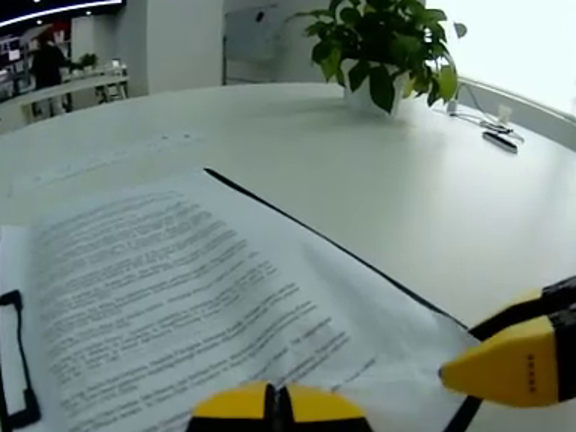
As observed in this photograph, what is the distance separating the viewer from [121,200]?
24.4 cm

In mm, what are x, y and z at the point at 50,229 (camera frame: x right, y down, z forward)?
(-187, 7, 199)

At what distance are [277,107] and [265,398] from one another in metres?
0.672

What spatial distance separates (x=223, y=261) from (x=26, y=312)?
0.415ft

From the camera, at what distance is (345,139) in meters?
0.481

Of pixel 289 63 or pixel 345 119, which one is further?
pixel 289 63

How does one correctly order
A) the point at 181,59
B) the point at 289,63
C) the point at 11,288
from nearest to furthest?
1. the point at 11,288
2. the point at 181,59
3. the point at 289,63

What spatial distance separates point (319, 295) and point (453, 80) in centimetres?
73.3

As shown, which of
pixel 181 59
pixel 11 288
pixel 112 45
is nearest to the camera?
pixel 11 288

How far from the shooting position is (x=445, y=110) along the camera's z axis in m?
1.068

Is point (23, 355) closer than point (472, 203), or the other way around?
point (23, 355)

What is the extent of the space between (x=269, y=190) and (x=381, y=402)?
21.9 centimetres

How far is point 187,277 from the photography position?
0.552 feet

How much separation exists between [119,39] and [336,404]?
735.4cm

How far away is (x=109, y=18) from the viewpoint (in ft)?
16.004

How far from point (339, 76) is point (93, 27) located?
6824 mm

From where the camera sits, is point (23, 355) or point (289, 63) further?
point (289, 63)

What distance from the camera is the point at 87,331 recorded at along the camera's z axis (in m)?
0.126

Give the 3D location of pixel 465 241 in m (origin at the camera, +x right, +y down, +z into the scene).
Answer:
(0.154, 0.019, 0.243)

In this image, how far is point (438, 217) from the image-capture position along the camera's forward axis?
277 millimetres

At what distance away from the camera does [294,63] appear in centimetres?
281.1

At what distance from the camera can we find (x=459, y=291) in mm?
187

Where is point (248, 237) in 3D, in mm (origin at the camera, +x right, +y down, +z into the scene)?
(-26, 14, 208)
